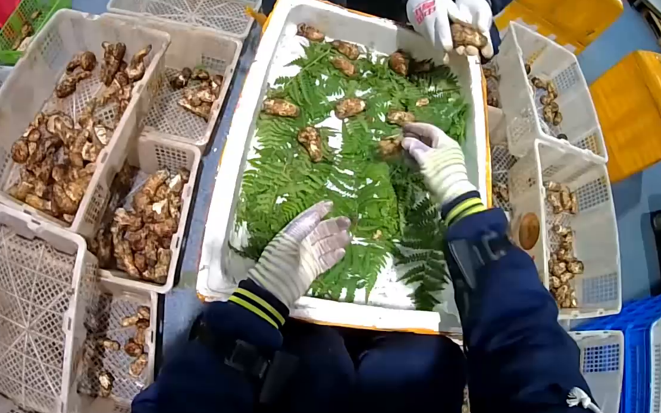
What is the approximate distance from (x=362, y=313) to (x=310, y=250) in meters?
0.12

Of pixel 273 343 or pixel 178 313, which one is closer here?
pixel 273 343

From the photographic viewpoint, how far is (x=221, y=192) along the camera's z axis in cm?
49.6

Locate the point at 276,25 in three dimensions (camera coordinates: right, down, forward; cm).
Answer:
(-10.2, -33.3, 61.0)

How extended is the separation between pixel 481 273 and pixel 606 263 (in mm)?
779

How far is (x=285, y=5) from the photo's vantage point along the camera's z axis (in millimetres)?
625

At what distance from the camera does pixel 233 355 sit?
1.231 ft

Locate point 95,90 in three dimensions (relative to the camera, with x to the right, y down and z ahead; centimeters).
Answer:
(-60.3, -28.2, 75.3)

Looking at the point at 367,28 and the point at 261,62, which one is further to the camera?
the point at 367,28

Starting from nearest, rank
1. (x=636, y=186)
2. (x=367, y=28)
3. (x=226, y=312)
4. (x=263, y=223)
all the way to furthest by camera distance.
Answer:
1. (x=226, y=312)
2. (x=263, y=223)
3. (x=367, y=28)
4. (x=636, y=186)

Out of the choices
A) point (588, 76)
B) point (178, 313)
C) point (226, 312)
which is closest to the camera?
point (226, 312)

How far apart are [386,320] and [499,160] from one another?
94.4 centimetres

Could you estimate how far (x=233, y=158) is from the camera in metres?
0.52

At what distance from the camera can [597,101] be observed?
121.8 centimetres

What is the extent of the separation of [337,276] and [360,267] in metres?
0.04

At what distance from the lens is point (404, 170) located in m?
0.68

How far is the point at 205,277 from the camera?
462 millimetres

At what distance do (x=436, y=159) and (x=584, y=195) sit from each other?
83.2 cm

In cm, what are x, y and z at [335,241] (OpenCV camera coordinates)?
(0.6, 4.7, 49.5)

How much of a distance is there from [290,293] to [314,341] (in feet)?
0.25

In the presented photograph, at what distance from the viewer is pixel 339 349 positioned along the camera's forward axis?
51.0 centimetres

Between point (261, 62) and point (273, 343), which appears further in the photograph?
point (261, 62)

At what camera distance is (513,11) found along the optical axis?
3.803 ft
